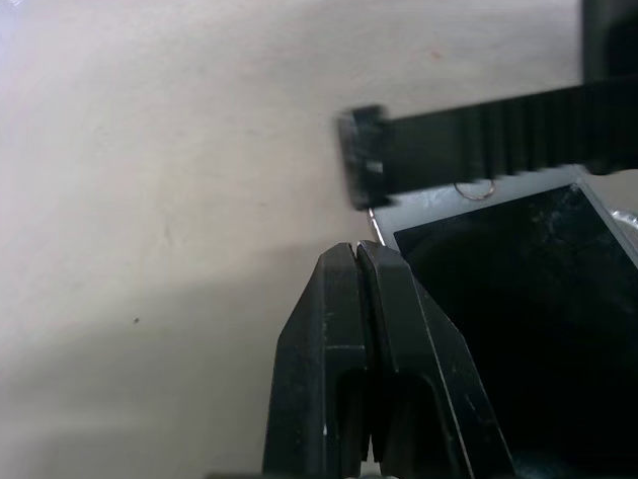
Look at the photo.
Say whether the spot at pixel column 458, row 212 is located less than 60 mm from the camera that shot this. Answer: no
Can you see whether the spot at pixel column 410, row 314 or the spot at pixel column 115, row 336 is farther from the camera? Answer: spot at pixel column 115, row 336
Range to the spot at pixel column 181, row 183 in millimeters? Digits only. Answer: 137
